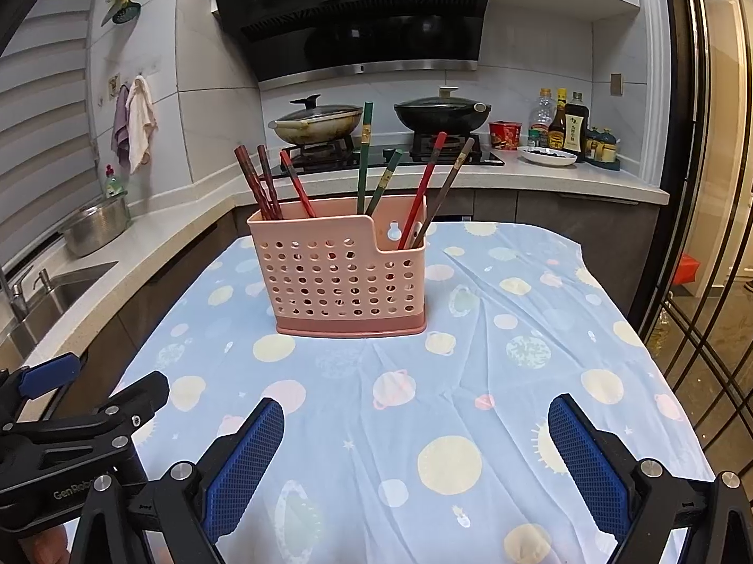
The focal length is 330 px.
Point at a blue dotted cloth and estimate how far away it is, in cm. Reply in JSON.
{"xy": [416, 504], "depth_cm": 21.7}
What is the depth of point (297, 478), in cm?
23.2
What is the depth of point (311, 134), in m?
0.901
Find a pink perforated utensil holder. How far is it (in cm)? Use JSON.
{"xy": [336, 277], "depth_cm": 33.4}
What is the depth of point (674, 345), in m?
0.913
